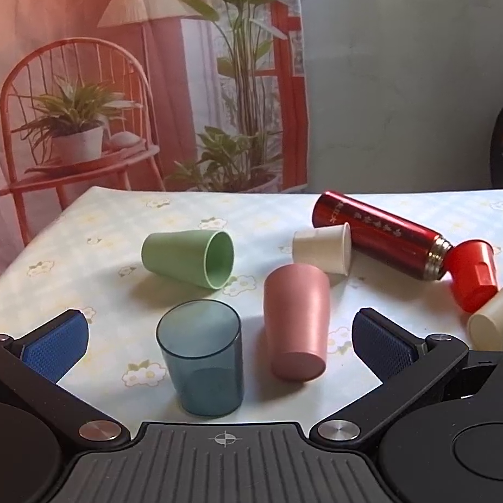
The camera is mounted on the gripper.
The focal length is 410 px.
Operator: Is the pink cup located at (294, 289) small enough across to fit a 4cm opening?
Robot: No.
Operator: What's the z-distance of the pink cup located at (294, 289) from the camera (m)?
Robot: 0.383m.
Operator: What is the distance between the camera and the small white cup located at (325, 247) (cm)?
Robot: 46.6cm.
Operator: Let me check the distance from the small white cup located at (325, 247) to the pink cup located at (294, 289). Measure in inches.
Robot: 4.1in.
